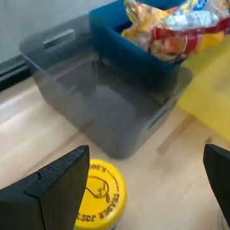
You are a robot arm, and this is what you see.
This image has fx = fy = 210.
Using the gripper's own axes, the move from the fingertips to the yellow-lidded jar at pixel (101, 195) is 2.8 centimetres to the left, 3.9 centimetres down and 1.3 centimetres forward.
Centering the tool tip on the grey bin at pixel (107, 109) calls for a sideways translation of 4.2 centimetres to the left.
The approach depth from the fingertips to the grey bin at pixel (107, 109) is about 20.2 centimetres.
